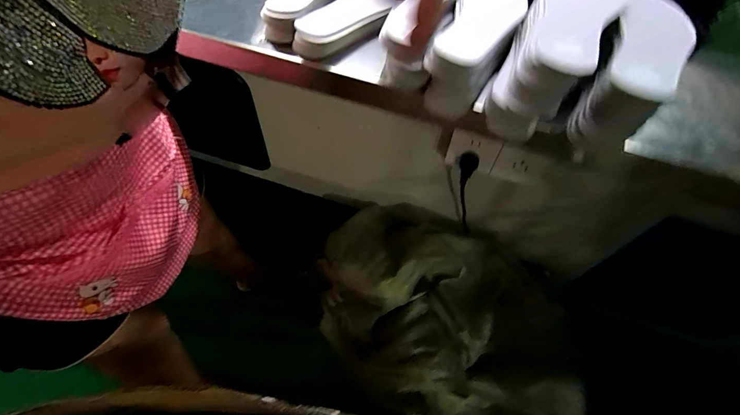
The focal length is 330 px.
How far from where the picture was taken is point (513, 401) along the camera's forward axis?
723 mm

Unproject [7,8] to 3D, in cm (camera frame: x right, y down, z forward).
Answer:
(-14.1, -7.8, 13.1)

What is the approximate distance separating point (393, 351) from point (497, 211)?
1.213ft

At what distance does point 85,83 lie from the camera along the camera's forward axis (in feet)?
0.571

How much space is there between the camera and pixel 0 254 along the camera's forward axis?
11.62 inches

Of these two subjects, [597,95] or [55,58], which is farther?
[597,95]

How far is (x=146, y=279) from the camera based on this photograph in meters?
0.453

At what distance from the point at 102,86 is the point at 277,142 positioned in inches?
26.60

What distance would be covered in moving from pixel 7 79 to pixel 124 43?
6.1 cm

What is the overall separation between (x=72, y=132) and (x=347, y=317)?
62.1cm

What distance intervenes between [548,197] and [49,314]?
77.1 centimetres

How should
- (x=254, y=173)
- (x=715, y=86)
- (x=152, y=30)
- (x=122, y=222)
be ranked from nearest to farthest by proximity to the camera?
(x=152, y=30) → (x=122, y=222) → (x=715, y=86) → (x=254, y=173)

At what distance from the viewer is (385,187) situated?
0.853 meters

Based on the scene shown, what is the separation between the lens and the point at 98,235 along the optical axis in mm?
373

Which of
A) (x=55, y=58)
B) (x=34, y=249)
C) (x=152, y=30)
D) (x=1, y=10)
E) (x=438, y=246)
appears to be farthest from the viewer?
(x=438, y=246)

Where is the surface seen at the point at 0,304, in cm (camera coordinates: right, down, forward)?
(-34.7, 9.1, 32.0)

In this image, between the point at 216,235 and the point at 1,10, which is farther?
the point at 216,235

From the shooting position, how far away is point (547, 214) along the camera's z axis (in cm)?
71.9

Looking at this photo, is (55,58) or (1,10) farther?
(55,58)

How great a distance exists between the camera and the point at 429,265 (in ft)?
2.201

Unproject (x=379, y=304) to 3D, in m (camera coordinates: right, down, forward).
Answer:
(0.019, 0.188, 0.649)

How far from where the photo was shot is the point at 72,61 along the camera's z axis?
164mm

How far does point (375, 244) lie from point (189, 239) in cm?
35.5
